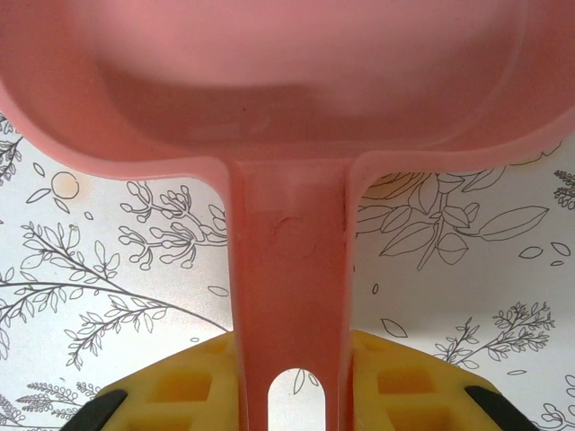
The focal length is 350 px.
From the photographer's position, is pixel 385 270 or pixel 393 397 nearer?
pixel 393 397

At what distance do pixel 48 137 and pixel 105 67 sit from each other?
39 mm

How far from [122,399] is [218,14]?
3.77 inches

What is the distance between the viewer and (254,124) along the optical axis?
10.1 cm

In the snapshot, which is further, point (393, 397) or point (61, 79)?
point (61, 79)

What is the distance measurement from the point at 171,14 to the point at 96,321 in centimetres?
10.0

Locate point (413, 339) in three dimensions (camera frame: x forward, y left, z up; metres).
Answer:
(0.112, -0.040, -0.040)

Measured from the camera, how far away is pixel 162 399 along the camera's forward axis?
0.231 feet

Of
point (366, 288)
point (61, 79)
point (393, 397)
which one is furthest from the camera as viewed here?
point (366, 288)

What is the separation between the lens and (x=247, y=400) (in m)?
0.08

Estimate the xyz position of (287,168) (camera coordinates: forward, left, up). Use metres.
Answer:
(0.072, 0.001, 0.010)

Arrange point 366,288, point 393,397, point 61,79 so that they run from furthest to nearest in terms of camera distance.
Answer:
point 366,288 → point 61,79 → point 393,397

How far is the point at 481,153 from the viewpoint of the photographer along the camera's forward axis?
0.07m

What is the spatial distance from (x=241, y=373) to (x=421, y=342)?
0.07m

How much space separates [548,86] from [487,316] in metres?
0.07

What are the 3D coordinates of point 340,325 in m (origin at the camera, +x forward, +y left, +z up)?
(0.074, -0.011, -0.023)

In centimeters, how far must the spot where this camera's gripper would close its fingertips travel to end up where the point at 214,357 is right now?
2.4

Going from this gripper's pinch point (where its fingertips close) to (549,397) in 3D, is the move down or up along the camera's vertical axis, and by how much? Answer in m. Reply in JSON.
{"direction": "down", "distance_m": 0.024}

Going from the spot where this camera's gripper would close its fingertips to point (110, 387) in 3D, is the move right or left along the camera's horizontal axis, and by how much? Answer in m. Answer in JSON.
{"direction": "left", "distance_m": 0.036}

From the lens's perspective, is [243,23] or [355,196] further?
[243,23]

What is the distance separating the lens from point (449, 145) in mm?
95

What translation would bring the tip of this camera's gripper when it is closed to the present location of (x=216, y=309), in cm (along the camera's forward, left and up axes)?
(2.1, 2.5, 0.5)

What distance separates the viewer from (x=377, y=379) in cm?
6.9

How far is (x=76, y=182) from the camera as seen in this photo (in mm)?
110

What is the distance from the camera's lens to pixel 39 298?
118mm

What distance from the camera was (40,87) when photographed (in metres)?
0.08
